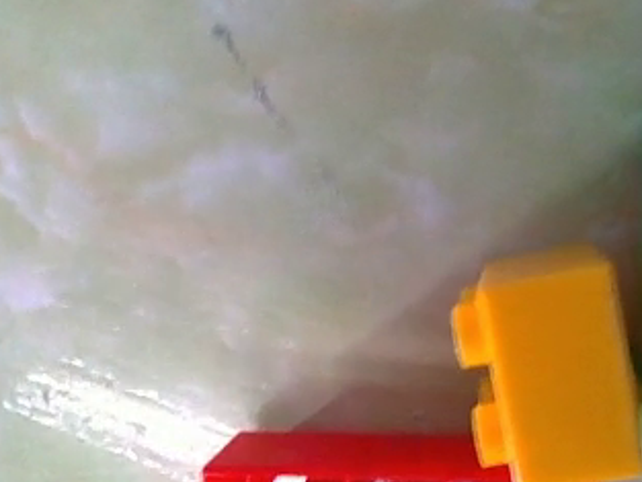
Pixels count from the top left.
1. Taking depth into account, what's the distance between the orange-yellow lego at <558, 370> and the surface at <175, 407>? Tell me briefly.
Close to 7.9 cm.
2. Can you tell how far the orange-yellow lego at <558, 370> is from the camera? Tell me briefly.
10.8 cm or so.
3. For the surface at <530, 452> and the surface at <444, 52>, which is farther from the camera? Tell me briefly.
I'd go with the surface at <444, 52>.
